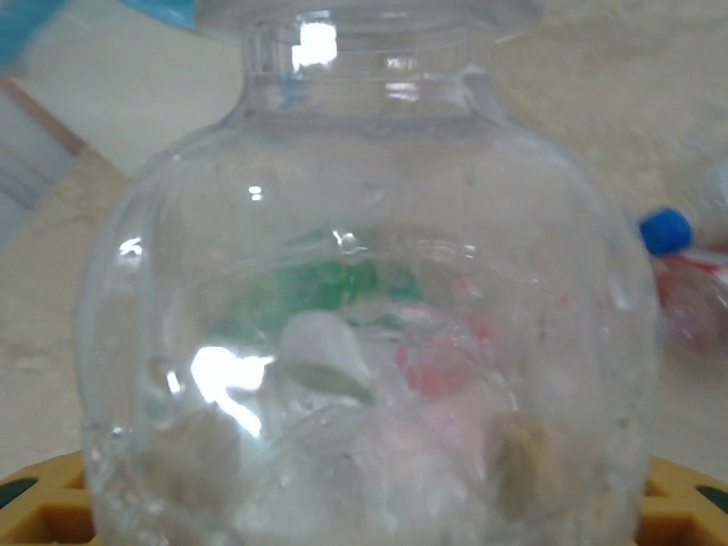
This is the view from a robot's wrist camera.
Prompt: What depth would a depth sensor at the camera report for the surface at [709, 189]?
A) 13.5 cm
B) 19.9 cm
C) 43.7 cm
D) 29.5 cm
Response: D

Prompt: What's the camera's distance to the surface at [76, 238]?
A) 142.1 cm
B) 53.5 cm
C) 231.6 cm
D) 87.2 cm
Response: B

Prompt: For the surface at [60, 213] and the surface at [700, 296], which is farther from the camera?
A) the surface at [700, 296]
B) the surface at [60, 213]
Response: B

